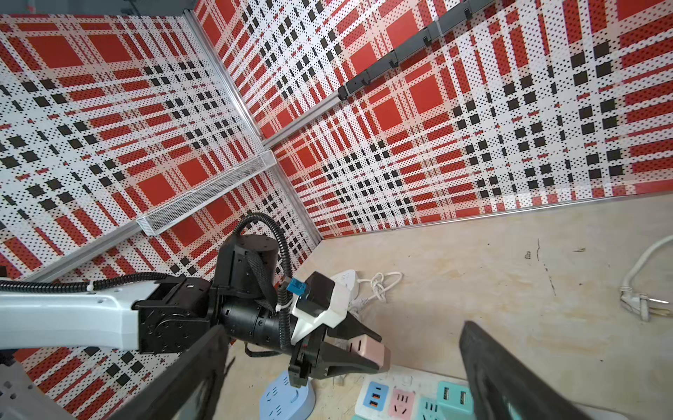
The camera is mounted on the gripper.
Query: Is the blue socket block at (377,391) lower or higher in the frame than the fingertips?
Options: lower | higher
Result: lower
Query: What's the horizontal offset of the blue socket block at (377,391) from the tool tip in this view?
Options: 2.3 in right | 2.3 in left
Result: 2.3 in right
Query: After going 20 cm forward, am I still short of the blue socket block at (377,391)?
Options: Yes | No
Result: No
